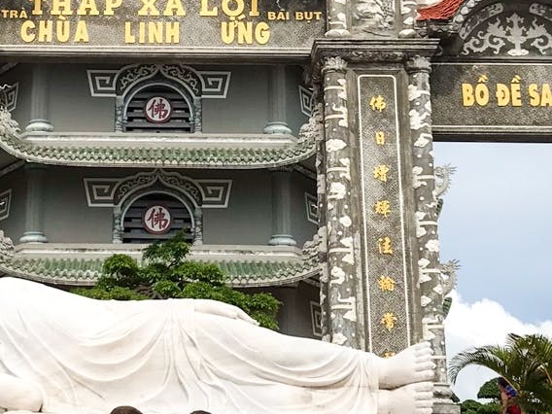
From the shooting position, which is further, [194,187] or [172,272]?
[194,187]

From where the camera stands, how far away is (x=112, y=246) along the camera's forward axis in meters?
16.7

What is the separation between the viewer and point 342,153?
1531 centimetres

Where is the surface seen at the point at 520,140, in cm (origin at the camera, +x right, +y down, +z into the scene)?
(372, -102, 1684)

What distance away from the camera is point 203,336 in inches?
340

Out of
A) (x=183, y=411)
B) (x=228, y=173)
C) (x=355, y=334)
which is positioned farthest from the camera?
(x=228, y=173)

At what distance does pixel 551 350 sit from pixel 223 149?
7167 mm

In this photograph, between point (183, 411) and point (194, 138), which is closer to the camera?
point (183, 411)

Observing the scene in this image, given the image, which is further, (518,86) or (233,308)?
(518,86)

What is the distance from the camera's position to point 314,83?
53.8 ft

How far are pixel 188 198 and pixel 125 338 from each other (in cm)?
904

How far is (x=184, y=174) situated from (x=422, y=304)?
4.72 metres

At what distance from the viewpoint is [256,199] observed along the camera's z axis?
694 inches

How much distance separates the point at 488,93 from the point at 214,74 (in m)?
4.43

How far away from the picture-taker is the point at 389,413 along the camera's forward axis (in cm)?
900

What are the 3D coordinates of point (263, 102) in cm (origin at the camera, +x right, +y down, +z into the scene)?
(-22, -175, 1785)

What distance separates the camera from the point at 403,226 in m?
15.1

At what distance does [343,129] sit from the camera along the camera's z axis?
15.4 metres

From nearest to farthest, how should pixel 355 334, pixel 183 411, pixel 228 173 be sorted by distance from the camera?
1. pixel 183 411
2. pixel 355 334
3. pixel 228 173

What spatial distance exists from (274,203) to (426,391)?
28.8ft

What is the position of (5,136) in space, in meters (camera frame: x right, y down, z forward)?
(-4.21, -1.11, 16.05)

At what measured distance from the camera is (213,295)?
14.3m

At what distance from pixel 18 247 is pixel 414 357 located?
9208mm
